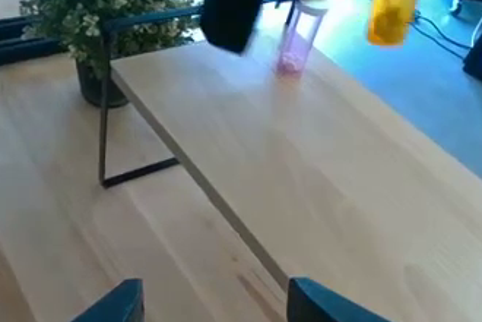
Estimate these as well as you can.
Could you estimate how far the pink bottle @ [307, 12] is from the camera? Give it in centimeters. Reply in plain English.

The z-distance from the camera to the pink bottle @ [307, 12] is 37.6 cm.

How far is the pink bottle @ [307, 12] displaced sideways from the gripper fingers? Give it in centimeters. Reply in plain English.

The horizontal offset in the image from the tool tip to the pink bottle @ [307, 12] is 9.1 cm right.

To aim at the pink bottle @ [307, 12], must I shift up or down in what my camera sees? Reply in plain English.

The gripper, to aim squarely at the pink bottle @ [307, 12], must move in the image up.

